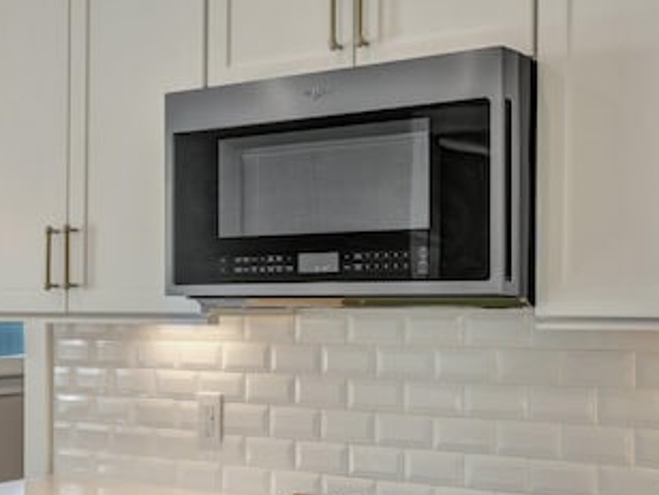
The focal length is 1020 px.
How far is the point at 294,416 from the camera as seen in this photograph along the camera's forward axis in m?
2.33

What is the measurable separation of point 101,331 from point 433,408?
3.20 ft

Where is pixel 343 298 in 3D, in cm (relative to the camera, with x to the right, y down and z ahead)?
(3, 10, 188)

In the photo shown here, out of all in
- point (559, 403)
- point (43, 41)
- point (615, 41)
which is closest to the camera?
point (615, 41)

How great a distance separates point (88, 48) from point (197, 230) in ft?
1.87

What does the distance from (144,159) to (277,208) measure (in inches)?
16.7

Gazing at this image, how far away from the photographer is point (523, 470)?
78.4 inches

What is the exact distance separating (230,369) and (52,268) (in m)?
0.46

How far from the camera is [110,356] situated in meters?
2.66

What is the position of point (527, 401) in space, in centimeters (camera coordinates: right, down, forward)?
(39, 31, 199)

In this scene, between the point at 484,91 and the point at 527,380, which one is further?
the point at 527,380

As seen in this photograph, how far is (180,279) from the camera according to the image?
6.73ft

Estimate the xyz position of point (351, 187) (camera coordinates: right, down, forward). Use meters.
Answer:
(0.04, -0.11, 1.84)

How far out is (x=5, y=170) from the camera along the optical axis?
8.11 ft

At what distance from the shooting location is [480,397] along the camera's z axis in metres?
2.06

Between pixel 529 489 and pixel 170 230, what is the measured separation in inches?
34.8

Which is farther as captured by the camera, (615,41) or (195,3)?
(195,3)

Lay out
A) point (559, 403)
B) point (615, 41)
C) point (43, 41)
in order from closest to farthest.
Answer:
1. point (615, 41)
2. point (559, 403)
3. point (43, 41)

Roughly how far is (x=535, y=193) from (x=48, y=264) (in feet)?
3.88

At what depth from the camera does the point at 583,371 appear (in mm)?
1927

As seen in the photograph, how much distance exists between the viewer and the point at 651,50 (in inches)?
63.0

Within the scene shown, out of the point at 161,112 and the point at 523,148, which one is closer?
the point at 523,148

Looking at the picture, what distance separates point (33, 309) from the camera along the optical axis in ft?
7.86
